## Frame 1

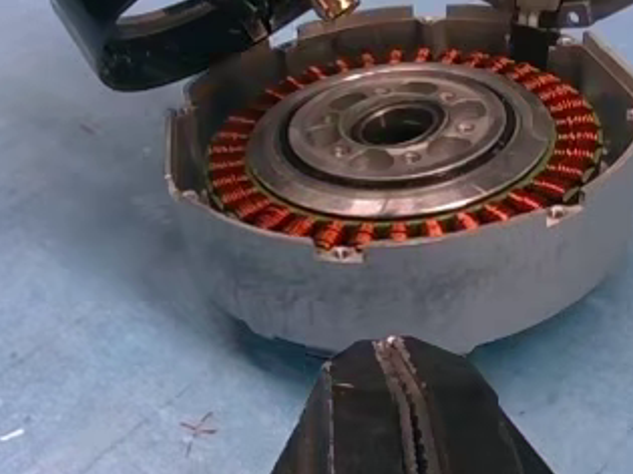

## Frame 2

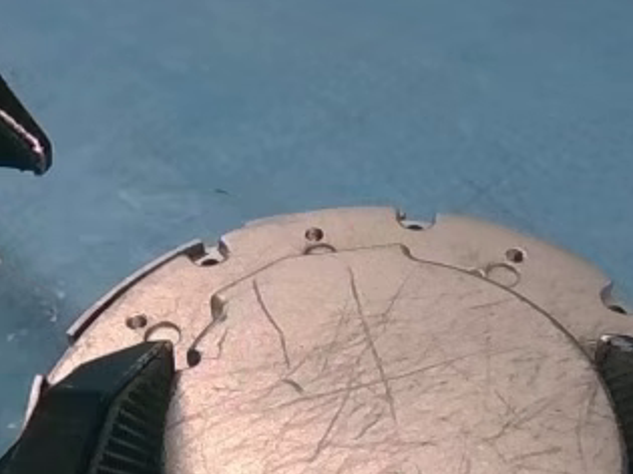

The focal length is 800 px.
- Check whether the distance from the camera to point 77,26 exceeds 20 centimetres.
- yes
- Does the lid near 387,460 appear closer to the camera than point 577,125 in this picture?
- yes
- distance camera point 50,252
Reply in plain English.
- Roughly 19.6 centimetres.
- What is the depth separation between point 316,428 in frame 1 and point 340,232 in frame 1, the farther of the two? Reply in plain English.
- It's 6.6 centimetres deeper.
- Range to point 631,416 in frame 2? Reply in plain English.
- I'd say 9.4 centimetres.
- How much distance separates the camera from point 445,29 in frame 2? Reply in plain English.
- Maybe 27.0 centimetres.
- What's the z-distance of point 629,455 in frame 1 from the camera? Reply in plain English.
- Roughly 13.2 centimetres.
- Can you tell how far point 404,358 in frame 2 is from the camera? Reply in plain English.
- Roughly 10.2 centimetres.
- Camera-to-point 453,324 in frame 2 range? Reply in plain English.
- 10.6 centimetres or so.
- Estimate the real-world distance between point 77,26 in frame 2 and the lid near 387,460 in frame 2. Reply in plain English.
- Around 23.7 centimetres, point to point.
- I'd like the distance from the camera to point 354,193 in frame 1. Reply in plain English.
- It's roughly 15.0 centimetres from the lens.
